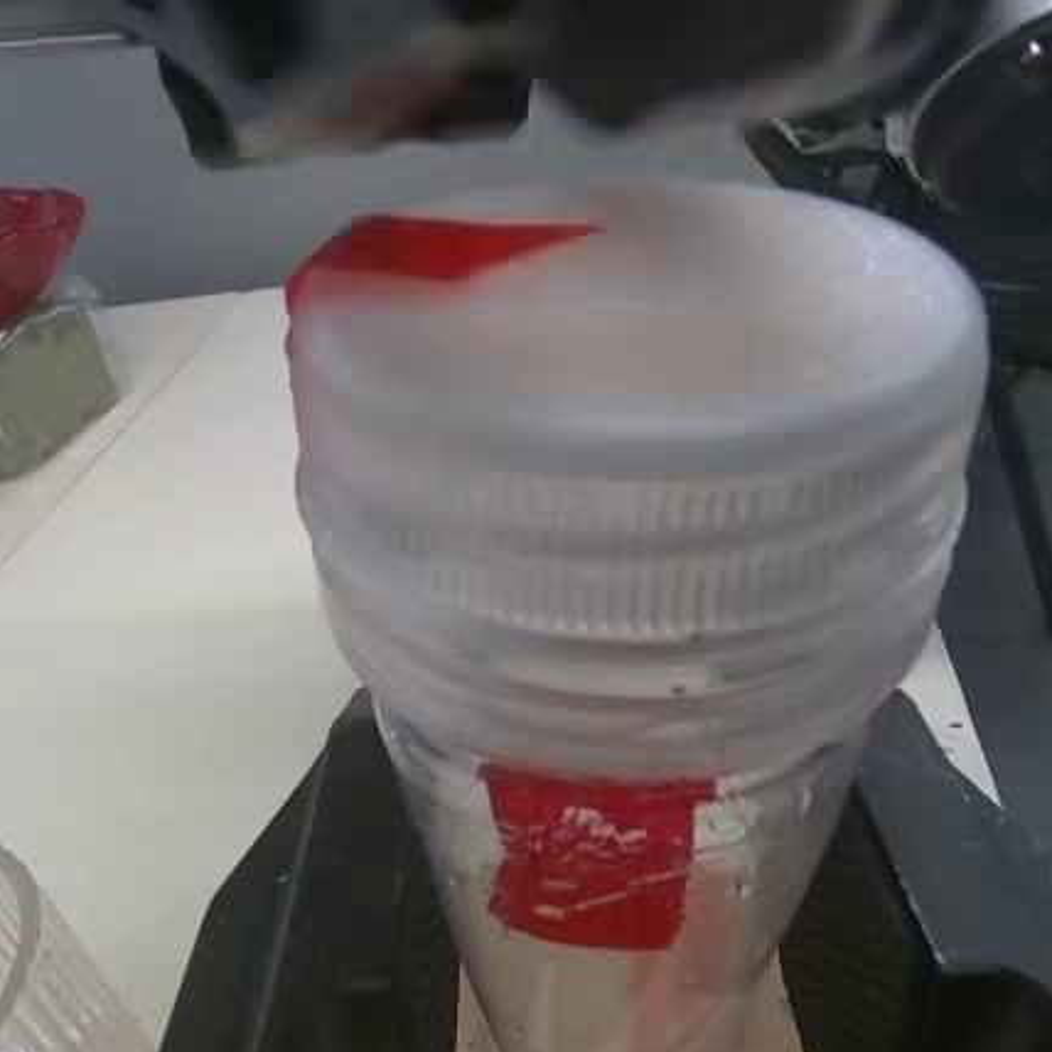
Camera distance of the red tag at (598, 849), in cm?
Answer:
About 6 cm from the camera.
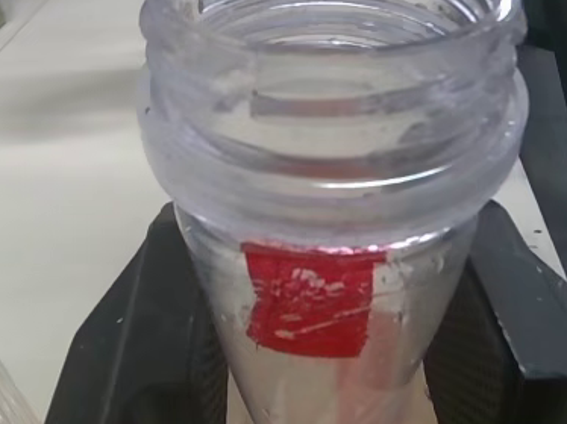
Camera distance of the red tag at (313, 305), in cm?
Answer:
About 6 cm from the camera.
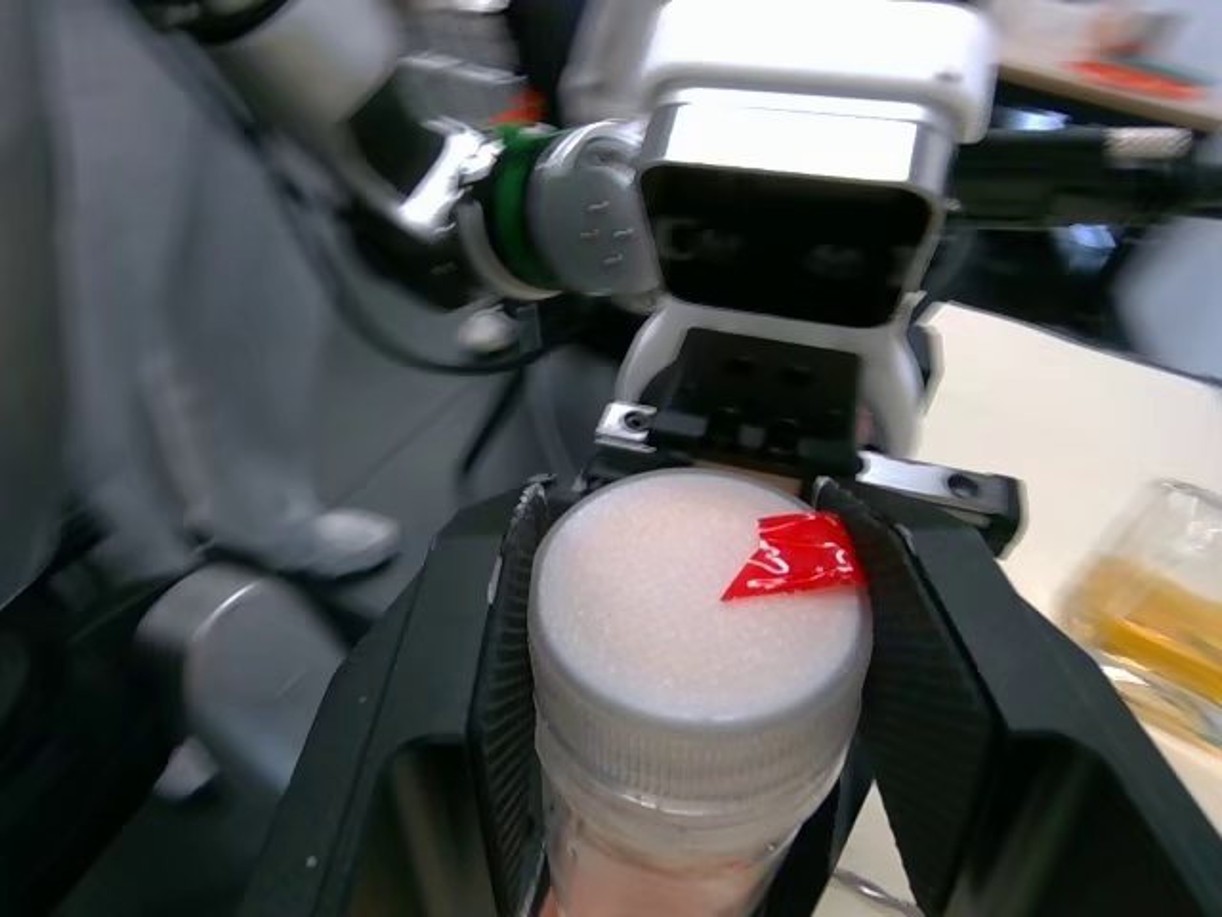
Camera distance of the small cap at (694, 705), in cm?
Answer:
About 7 cm from the camera.
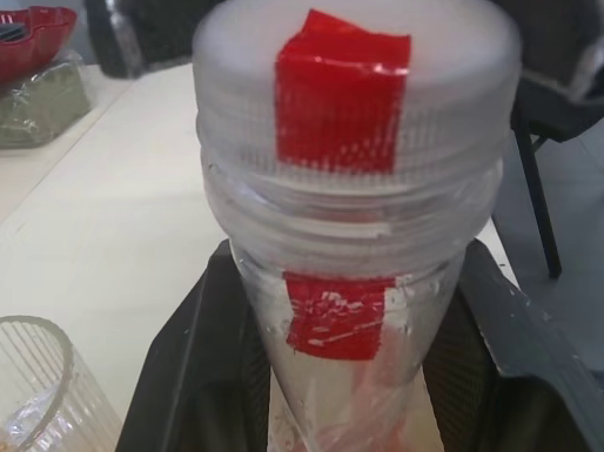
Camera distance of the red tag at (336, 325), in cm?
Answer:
About 6 cm from the camera.
